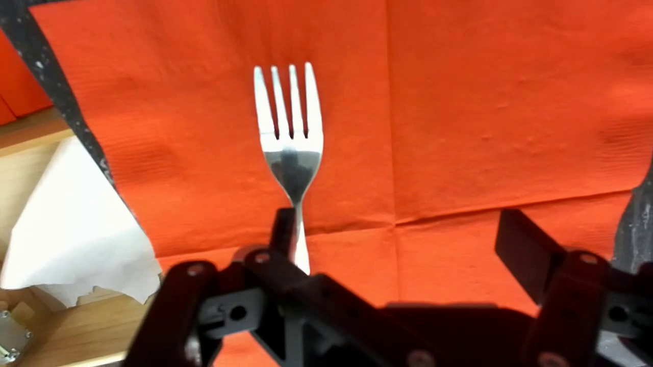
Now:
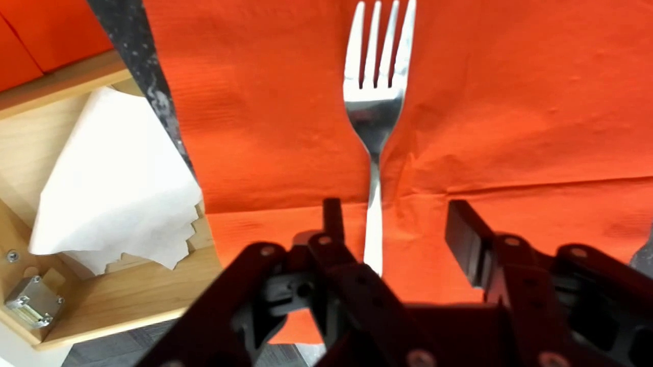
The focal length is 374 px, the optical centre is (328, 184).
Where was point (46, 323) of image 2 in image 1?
[12, 359]
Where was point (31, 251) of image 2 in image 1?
[2, 285]
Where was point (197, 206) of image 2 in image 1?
hidden
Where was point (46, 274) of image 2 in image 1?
[15, 309]
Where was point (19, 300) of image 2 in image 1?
out of view
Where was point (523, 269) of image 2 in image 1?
on the gripper
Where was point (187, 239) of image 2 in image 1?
[160, 273]
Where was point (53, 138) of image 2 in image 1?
[26, 176]
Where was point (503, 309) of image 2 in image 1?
on the gripper
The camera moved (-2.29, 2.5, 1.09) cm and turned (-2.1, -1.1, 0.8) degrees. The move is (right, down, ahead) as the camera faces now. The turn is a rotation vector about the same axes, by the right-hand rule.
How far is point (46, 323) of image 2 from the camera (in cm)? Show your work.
Same point in image 1: (12, 359)
Lens distortion: small
With the camera's turn undone = (12, 359) rotated by (2.1, 1.1, -0.8) degrees = (31, 344)
Shift in y = 344 - 323 = 21 px
Pixels from centre = 344 - 184 = 160 px
Depth = (focal length * move down - pixels from centre * move ahead) / shift = (374 * 2.5 - 160 * 1.09) / 21 = (935 - 174.4) / 21 = 760.6 / 21 = 36.2 cm
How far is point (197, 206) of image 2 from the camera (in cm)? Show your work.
Same point in image 1: hidden, so can't triangulate
Depth by eye ≈ 38.1 cm
